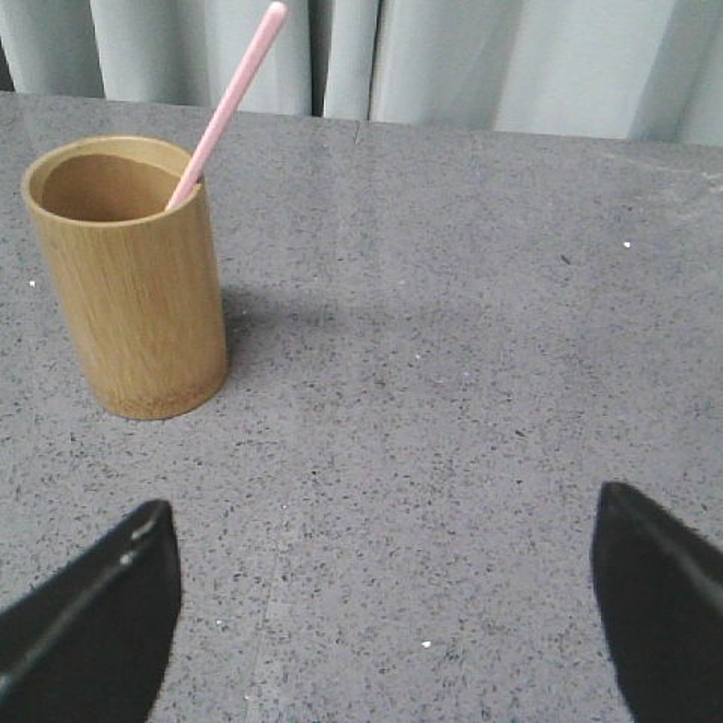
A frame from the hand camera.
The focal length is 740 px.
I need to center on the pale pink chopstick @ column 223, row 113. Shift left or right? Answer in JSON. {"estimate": "left"}
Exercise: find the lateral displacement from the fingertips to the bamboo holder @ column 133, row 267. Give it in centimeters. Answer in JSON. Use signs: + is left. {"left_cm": 11.5}
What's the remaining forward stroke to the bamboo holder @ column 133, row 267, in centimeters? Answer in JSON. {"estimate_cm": 22.5}
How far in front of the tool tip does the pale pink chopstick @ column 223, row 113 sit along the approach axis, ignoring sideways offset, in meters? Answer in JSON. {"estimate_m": 0.239}
